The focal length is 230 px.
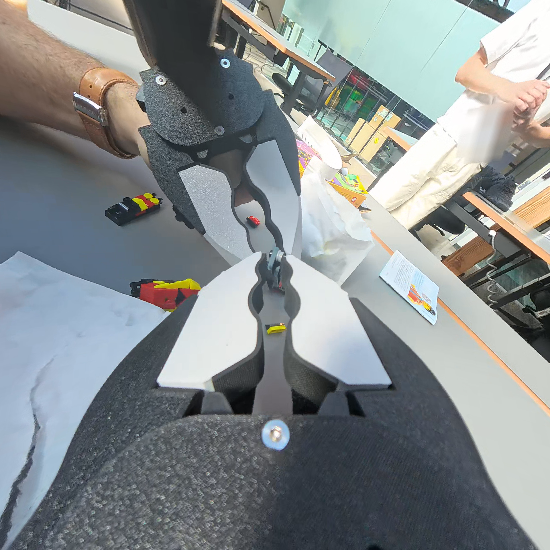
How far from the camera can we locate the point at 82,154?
0.800 feet

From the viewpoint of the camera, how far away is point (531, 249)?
1.191 m

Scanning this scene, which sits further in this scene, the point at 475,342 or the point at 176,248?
the point at 475,342

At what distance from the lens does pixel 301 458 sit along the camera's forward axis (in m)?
0.046

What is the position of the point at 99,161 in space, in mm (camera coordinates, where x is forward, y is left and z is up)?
(248, 188, 122)

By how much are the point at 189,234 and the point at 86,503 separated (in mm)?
227

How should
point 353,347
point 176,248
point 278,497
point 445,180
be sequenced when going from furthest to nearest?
point 445,180 → point 176,248 → point 353,347 → point 278,497

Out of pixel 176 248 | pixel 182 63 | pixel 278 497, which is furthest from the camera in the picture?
pixel 176 248

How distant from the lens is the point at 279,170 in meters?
0.154

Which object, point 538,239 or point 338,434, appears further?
point 538,239

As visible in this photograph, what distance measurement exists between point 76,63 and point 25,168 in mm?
100

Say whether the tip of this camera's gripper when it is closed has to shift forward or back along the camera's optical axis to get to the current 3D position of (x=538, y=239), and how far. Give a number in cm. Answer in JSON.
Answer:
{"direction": "forward", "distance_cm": 122.0}

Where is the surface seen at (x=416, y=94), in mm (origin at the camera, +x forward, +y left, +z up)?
(3090, -1889, 2411)

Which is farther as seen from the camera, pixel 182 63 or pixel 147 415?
pixel 182 63

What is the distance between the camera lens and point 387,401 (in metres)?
0.060

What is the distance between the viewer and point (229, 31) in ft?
8.684

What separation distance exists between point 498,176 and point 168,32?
83.39 inches

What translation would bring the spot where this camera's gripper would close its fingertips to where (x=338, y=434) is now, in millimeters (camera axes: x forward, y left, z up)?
(-94, -14, -44)

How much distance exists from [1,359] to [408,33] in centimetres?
463.9

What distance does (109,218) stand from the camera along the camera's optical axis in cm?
21.1

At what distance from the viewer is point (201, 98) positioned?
0.461 feet

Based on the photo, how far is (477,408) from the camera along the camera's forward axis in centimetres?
27.6

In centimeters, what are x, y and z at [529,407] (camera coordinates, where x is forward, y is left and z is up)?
(32.4, -35.7, -18.7)

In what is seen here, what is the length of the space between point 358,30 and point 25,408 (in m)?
5.034

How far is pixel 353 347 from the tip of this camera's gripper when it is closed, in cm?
8.2

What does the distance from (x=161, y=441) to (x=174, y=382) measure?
0.054 feet

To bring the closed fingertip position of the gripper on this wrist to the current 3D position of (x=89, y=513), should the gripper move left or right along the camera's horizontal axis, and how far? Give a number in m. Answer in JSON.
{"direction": "left", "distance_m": 0.031}
